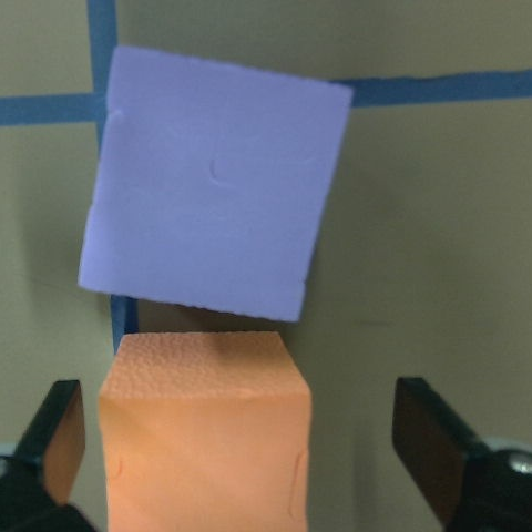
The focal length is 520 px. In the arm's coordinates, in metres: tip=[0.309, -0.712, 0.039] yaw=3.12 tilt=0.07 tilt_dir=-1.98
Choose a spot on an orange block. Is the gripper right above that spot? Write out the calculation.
Orange block: pixel (205, 412)
Spot straight below the gripper: (238, 390)
Gap right in the image ≈ -0.010 m
Gap up in the image ≈ -0.001 m
Image right, in the arm's axes = (cos(yaw), sin(yaw)) = (cos(3.12), sin(3.12)) = (-1.000, 0.022)
Image up, in the arm's axes = (-sin(yaw), cos(yaw)) = (-0.022, -1.000)
Move = gap right * image right + gap up * image up = -0.010 * (-1.000, 0.022) + (-0.001) * (-0.022, -1.000) = (0.010, 0.001) m
Target = tip + move = (0.309, -0.712) + (0.010, 0.001) = (0.319, -0.711) m
Length of the move = sqrt(0.010^2 + 0.001^2) = 0.010 m
Lined up (within 0.02 m)? 0.010 < 0.02, so yes
